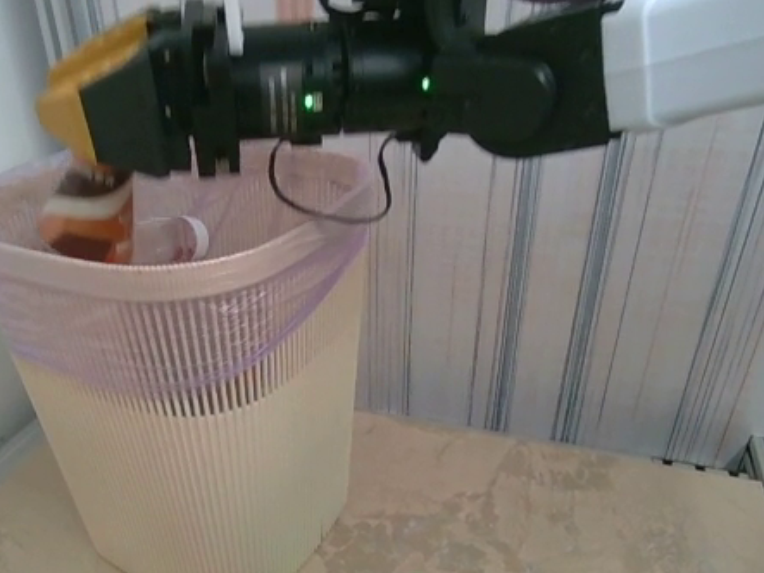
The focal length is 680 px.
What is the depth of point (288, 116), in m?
0.310
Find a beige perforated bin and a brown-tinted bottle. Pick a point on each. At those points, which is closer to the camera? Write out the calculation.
Beige perforated bin: at (195, 439), depth ≈ 42.5 cm
Brown-tinted bottle: at (88, 214), depth ≈ 36.9 cm
Depths: 36.9 < 42.5
Answer: brown-tinted bottle
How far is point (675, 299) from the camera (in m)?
0.633
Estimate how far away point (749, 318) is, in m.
0.619
